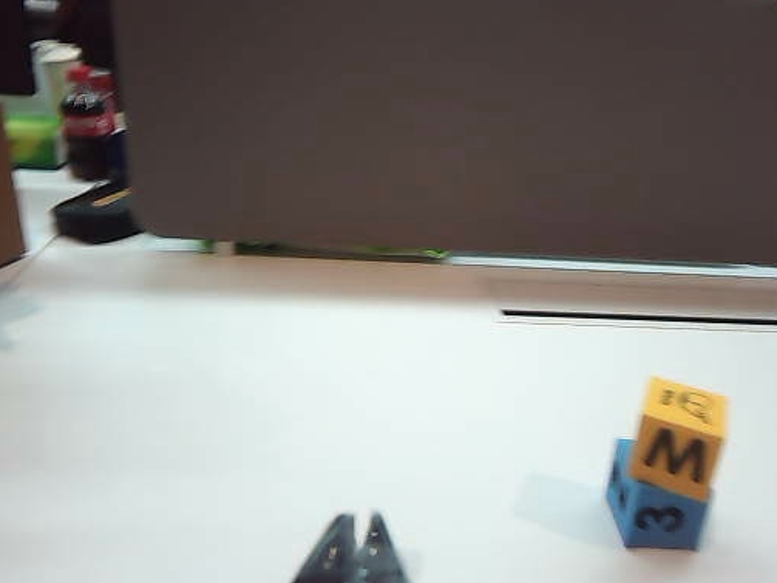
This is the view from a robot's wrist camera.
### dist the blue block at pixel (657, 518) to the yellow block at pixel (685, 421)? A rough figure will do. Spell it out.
three inches

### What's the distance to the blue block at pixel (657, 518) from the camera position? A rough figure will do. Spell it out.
eighteen inches

